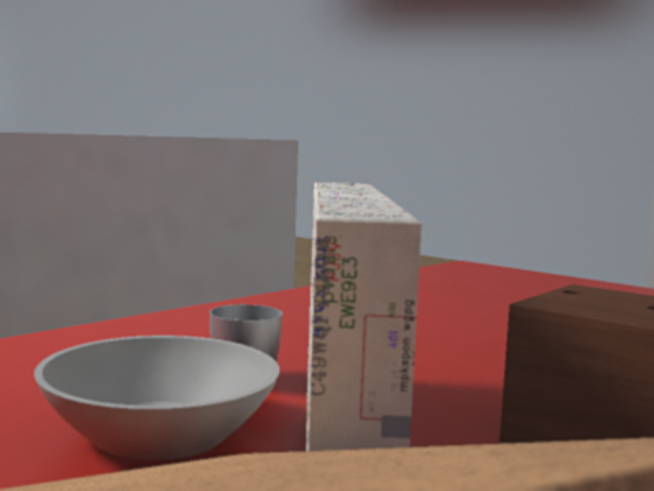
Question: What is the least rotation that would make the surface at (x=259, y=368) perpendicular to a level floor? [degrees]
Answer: 27

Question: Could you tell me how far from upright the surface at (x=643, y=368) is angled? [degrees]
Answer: 0

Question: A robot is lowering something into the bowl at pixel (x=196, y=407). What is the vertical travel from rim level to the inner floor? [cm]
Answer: 3

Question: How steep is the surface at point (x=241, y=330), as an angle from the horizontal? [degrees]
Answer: 88

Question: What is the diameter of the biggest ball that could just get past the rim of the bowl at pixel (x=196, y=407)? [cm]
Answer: 12

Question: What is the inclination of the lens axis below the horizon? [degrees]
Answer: 8

